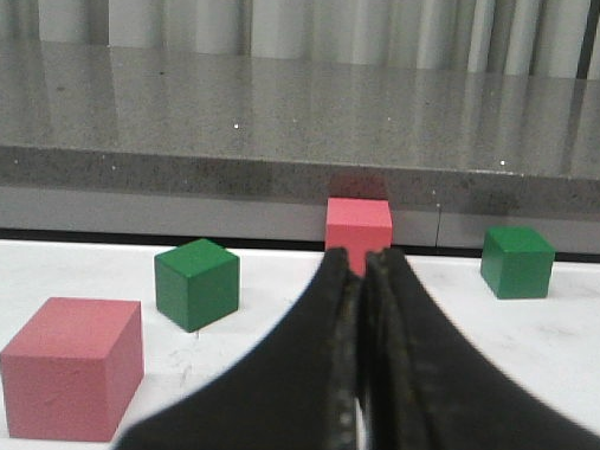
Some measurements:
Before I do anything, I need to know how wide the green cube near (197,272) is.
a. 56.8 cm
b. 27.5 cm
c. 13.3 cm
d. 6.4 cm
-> d
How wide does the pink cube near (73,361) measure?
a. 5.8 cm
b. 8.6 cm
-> b
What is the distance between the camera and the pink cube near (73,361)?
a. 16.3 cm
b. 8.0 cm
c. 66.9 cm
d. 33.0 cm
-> d
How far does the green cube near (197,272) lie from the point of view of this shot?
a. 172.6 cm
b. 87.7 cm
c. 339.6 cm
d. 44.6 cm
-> d
